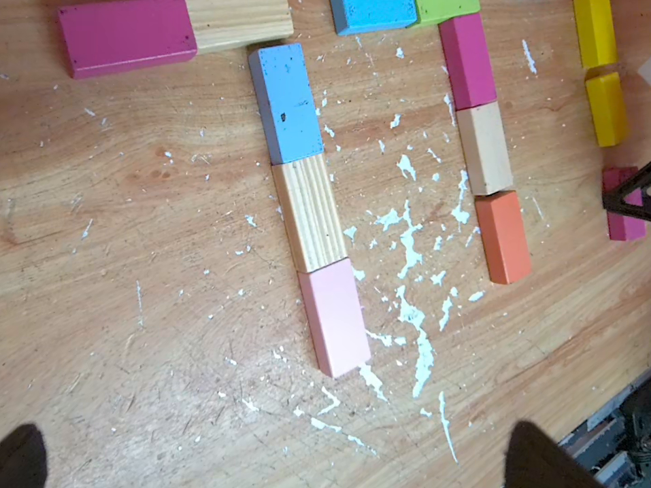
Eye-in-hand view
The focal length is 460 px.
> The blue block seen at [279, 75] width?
3.1 centimetres
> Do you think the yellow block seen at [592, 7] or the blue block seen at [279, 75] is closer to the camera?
the blue block
